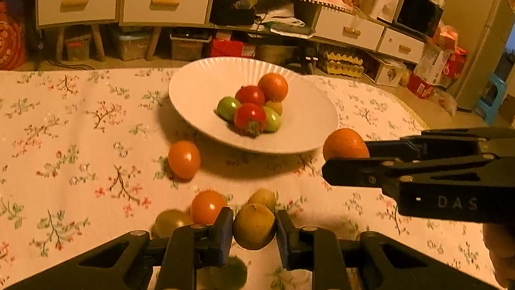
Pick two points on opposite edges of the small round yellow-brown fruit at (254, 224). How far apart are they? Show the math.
Real size ≈ 2.4 cm
Edge pixels: (254, 203), (254, 250)
Apparent size = 250 − 203 = 47 px
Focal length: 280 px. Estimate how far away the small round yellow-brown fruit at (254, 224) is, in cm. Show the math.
Distance from the camera = focal length × real size ÷ apparent size = 280 × 2.4 ÷ 47 = 14.3 cm
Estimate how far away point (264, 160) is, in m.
0.301
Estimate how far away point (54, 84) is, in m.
0.315
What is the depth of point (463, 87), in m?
1.670
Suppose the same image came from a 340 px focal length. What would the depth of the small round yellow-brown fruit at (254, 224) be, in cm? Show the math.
Distance from the camera = focal length × real size ÷ apparent size = 340 × 2.4 ÷ 47 = 17.4 cm
